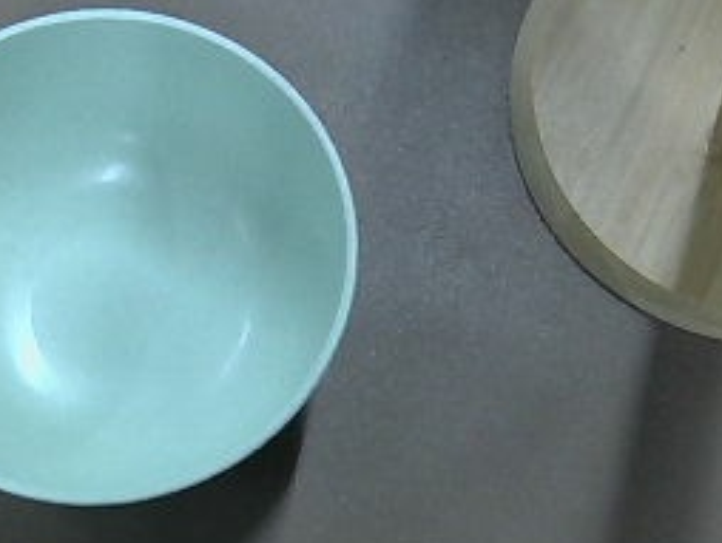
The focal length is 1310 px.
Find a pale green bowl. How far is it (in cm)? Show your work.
Location: (103, 237)
Endpoints: (98, 12), (98, 501)
Size in pixels = 501 - 12 = 489 px
True size: about 13.2 cm
Distance = focal length * true size / size in pixels = 1310 * 13.2 / 489 = 35.4 cm
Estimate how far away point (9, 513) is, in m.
0.381
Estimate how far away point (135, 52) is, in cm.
36.2
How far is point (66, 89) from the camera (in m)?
0.369
